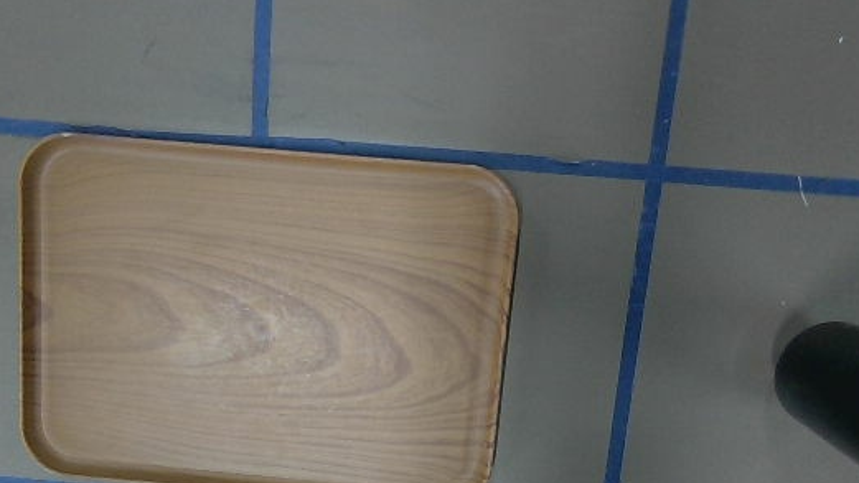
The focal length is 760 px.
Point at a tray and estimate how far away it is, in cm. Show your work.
Pixel: (272, 322)
Opposite edges: (23, 303), (503, 341)
Span in the image = sqrt((503 - 23)^2 + (341 - 303)^2) = 482 px
Real span: about 30.7 cm
Depth = focal length * real span / span in the image = 760 * 30.7 / 482 = 48.4 cm
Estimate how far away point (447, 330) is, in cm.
47.9
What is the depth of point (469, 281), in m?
0.473
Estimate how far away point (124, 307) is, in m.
0.487
